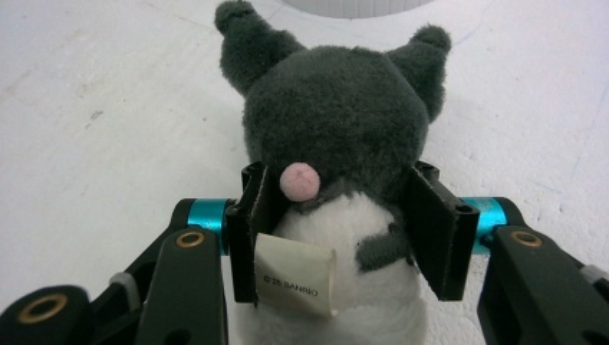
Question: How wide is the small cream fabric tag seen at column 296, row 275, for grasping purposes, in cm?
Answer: 2 cm or so.

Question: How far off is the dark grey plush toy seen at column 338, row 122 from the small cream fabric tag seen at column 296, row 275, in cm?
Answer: Around 4 cm, point to point.

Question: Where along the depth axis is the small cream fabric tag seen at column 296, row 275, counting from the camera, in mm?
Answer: That's 69 mm.

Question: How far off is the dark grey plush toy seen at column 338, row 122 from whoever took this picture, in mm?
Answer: 71 mm from the camera.

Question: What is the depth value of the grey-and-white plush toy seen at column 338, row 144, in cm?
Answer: Approximately 7 cm.

